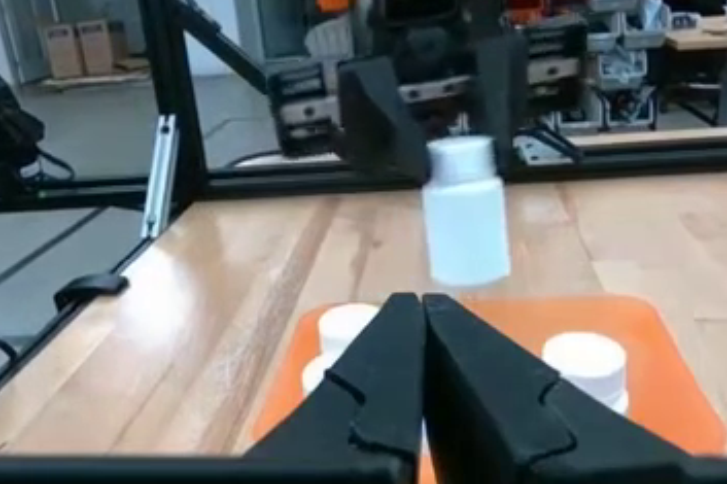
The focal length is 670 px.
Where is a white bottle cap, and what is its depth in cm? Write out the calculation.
Pixel: (587, 357)
Opposite edges: (550, 338), (625, 381)
Size in pixels = sqrt((625 - 550)^2 + (381 - 338)^2) = 86 px
Physical size ≈ 3.8 cm
Distance from the camera = focal length * physical size / size in pixels = 670 * 3.8 / 86 = 29.6 cm
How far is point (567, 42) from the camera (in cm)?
37.3
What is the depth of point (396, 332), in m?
0.086
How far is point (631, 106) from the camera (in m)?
2.428
